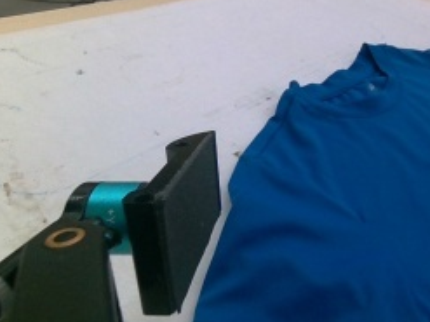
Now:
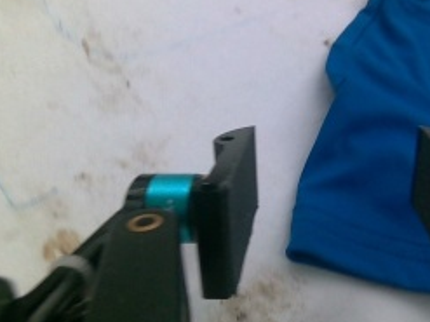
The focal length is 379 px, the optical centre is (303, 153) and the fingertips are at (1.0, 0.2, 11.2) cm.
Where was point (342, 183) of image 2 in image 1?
[239, 296]
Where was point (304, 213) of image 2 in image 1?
out of view
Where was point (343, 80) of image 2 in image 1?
[245, 193]
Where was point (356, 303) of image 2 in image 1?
out of view
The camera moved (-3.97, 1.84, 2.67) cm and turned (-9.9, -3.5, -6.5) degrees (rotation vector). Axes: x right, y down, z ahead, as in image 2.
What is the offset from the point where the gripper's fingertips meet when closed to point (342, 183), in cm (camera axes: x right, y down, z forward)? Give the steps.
Same point in image 1: (239, 296)
Lens distortion: small
Corrected for the turn = (239, 296) rotated by (9.9, 3.5, 6.5) degrees = (254, 218)
Shift in x = 254 - 342 = -88 px
Pixels from centre = 254 - 303 = -49 px
Depth = (focal length * move right - pixels from centre * move ahead) / shift = (379 * (-3.97) - (-49) * 2.67) / (-88) = (-1504.63 - (-130.83)) / (-88) = -1373.8 / (-88) = 15.6 cm
Right of the camera = (x - centre x) * depth / focal length = (342 - 303) * 15.6 / 379 = 1.6 cm
Down from the camera = (y - centre y) * depth / focal length = (183 - 153) * 15.6 / 379 = 1.2 cm
Offset = (right, down, depth) - fingertips = (1.6, 1.2, 15.6) - (1.0, 0.2, 11.2) = (0.6, 1.0, 4.4) cm
Would the fingertips close on that exact spot? no
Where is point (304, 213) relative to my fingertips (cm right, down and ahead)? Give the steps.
Same point in image 1: out of view, so can't triangulate
Depth by eye: about 14.8 cm
Right of the camera = (x - centre x) * depth / focal length = (304 - 303) * 14.8 / 379 = 0.0 cm
Down from the camera = (y - centre y) * depth / focal length = (213 - 153) * 14.8 / 379 = 2.3 cm
Offset = (right, down, depth) - fingertips = (0.0, 2.3, 14.8) - (1.0, 0.2, 11.2) = (-1.0, 2.1, 3.6) cm
Would the fingertips close on that exact spot? no
